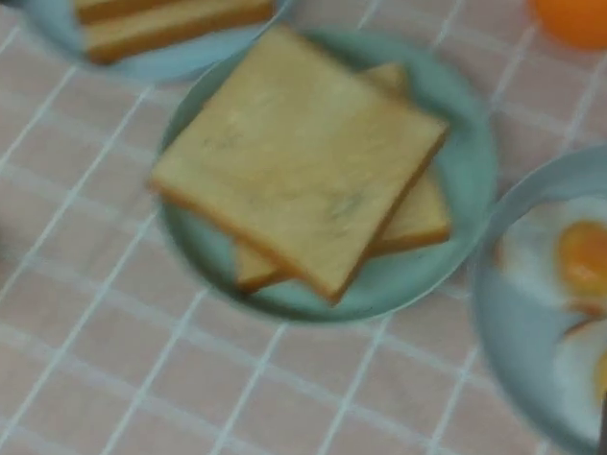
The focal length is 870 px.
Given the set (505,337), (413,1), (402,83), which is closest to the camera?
(505,337)

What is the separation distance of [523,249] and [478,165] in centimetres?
5.4

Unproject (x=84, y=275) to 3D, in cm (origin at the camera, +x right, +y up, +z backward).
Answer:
(-11.8, -2.6, -47.3)

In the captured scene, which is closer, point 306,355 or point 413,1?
point 306,355

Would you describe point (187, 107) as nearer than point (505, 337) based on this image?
No

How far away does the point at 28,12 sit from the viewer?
54.4cm

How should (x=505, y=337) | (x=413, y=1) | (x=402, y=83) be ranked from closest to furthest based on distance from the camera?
(x=505, y=337)
(x=402, y=83)
(x=413, y=1)

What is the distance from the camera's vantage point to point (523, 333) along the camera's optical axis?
44.1cm

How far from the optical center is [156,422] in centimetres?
43.5

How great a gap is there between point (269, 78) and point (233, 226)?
0.283 ft

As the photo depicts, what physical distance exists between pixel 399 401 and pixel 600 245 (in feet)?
0.443

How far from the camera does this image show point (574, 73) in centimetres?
51.6

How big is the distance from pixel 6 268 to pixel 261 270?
5.61 inches

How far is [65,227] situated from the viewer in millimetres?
487

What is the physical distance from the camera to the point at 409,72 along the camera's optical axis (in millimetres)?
508

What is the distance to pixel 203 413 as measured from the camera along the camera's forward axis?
17.17 inches

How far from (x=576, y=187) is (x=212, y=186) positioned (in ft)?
0.650

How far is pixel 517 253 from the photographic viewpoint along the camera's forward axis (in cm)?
45.6

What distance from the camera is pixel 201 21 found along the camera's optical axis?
523mm

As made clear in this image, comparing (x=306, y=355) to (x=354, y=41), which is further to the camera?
(x=354, y=41)

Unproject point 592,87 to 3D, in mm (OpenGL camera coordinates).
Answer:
(170, 82, -510)

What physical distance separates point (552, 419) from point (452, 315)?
7.2 cm

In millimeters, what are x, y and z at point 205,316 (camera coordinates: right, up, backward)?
(-52, -47, -459)
